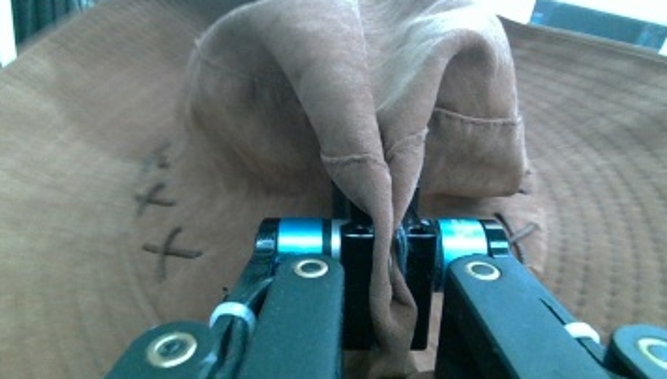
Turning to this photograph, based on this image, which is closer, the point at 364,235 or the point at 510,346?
the point at 510,346

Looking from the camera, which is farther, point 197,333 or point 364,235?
point 364,235

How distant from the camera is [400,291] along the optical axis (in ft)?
0.293

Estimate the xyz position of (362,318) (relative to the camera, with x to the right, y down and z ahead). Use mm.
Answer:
(6, 28, 90)

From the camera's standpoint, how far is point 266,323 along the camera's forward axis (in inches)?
2.41

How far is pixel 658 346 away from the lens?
2.22 inches

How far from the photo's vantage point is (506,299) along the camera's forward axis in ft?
0.219

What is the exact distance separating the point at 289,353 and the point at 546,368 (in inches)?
1.34

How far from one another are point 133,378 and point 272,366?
0.018 metres

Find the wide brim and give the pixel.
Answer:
[59,244]

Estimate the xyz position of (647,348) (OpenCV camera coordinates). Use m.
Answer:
(0.044, 0.022, 0.056)

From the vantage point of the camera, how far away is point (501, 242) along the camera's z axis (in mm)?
87

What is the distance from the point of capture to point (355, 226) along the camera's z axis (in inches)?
3.50

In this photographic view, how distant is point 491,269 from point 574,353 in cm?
2.2

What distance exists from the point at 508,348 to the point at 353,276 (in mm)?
37

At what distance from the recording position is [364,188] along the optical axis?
0.283 ft

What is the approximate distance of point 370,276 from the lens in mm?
87

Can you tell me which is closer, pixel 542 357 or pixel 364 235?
pixel 542 357
